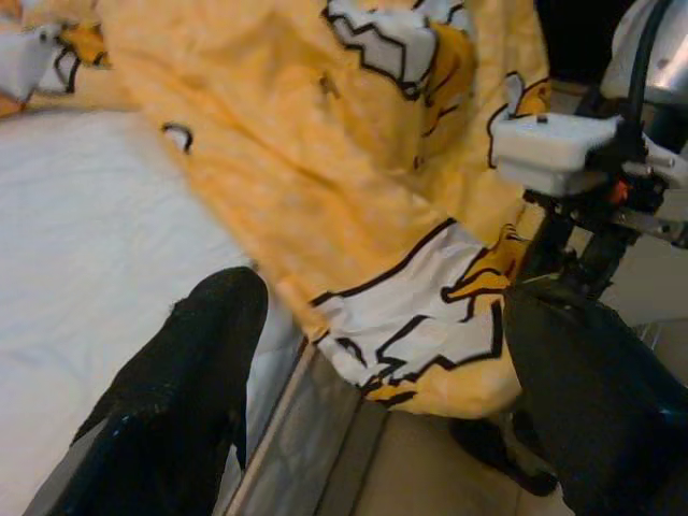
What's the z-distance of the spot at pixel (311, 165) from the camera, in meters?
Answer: 0.34 m.
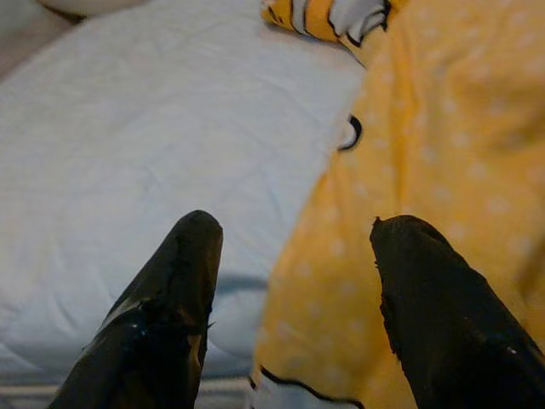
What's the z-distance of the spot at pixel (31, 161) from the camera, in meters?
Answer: 0.47 m.
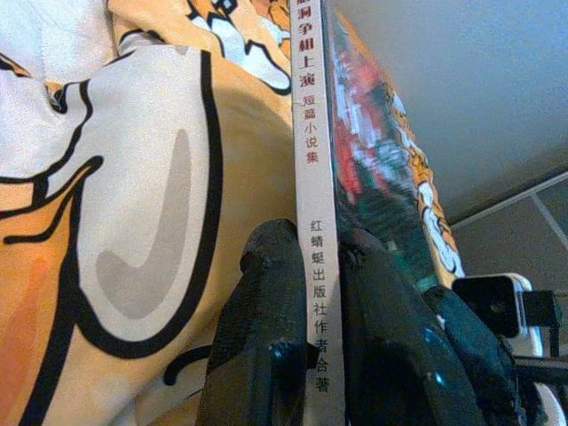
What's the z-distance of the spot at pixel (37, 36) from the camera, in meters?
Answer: 0.22 m.
